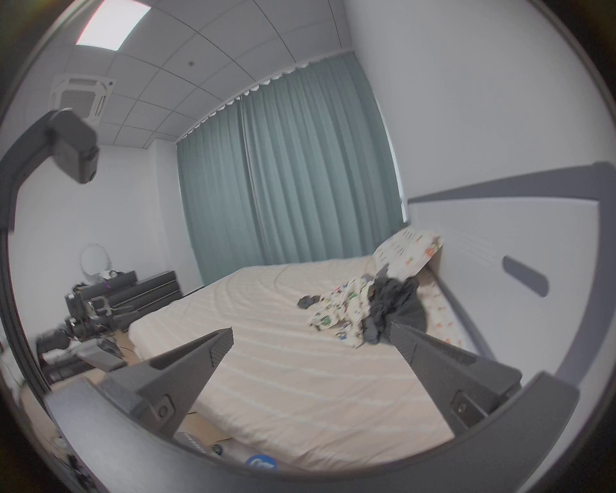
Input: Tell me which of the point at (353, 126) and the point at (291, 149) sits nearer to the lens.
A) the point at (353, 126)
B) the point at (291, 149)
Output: A) the point at (353, 126)
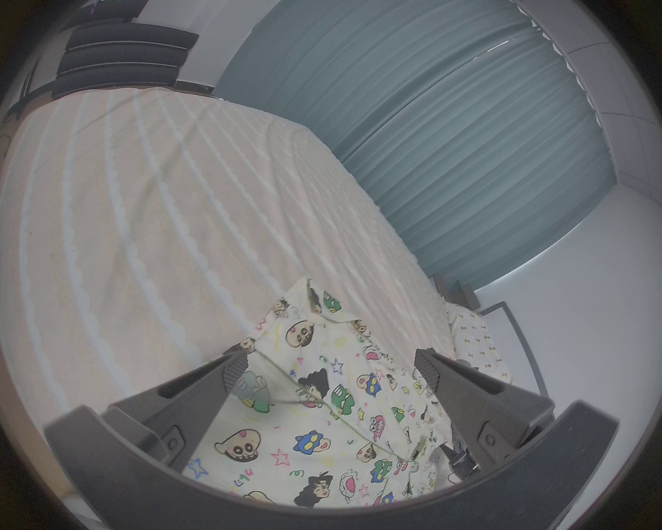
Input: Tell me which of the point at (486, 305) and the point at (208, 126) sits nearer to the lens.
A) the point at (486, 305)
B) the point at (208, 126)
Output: B) the point at (208, 126)
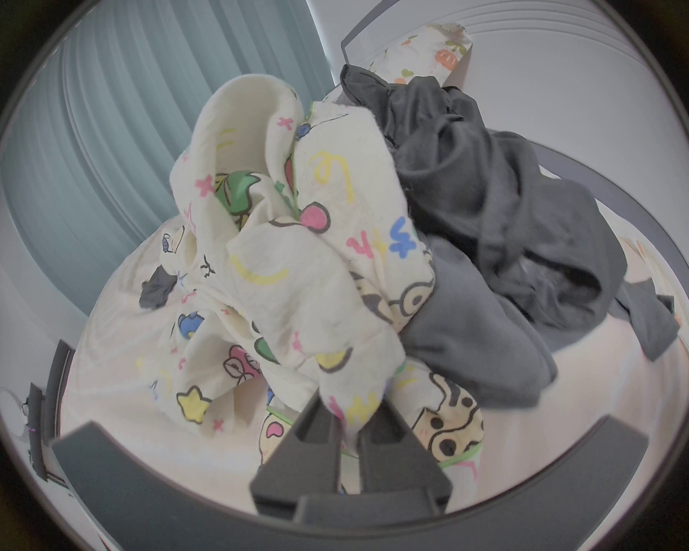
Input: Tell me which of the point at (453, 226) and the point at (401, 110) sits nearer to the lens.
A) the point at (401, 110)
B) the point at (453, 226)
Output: B) the point at (453, 226)
